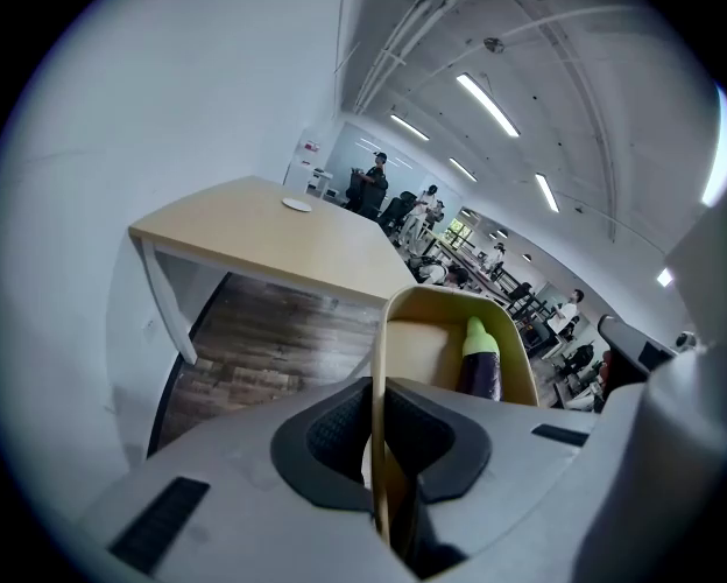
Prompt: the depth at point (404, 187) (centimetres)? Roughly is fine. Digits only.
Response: 501

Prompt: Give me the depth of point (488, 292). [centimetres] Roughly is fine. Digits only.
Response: 168

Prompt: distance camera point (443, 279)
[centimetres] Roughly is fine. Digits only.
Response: 194

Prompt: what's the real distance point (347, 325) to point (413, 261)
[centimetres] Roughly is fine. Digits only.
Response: 129

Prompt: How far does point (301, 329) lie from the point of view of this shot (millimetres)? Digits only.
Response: 1153

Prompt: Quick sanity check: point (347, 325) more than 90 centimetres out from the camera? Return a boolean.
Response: True

